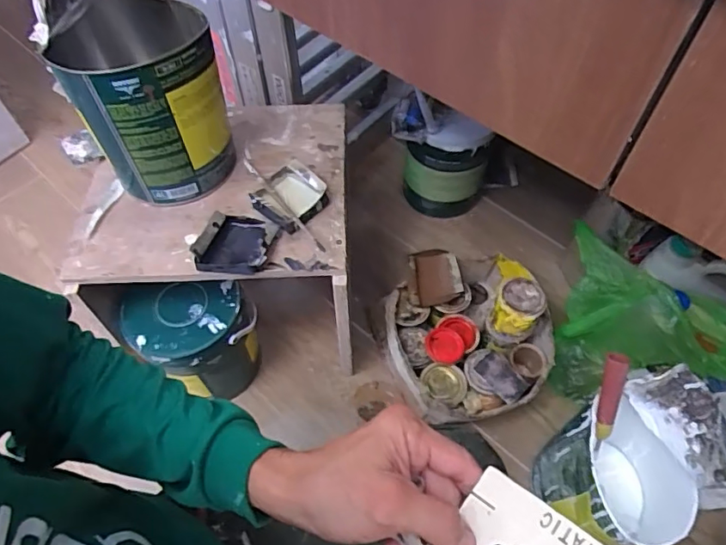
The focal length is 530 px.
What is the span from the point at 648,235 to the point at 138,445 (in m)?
0.72

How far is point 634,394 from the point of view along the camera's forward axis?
2.111 feet

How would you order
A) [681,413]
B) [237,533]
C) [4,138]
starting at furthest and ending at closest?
1. [4,138]
2. [681,413]
3. [237,533]

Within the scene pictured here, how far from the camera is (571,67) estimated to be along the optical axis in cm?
32.3

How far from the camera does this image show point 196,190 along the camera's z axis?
0.66m

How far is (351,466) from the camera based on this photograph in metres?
0.30

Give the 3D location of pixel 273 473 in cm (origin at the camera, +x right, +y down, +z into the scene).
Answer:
(-5.2, 11.7, 30.7)

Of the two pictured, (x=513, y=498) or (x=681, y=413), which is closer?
(x=513, y=498)

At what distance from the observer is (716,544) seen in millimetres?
729

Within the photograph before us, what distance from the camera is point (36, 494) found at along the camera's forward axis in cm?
29.3

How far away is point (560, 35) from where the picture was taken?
0.31m

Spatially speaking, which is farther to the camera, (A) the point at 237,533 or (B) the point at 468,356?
(B) the point at 468,356

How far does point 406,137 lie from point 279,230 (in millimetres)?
343

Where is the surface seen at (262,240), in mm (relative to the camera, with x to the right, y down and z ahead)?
(-119, -38, 623)

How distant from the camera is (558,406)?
0.85 m

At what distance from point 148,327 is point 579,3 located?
2.024 feet

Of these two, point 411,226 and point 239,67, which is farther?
point 411,226

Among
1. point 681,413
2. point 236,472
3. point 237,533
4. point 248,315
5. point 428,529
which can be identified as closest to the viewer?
point 428,529

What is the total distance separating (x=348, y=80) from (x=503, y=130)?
2.152 feet

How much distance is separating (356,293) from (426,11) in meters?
0.61

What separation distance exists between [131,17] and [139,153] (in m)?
0.15

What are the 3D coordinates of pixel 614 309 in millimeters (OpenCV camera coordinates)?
(353, 51, 743)

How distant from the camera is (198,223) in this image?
664 millimetres
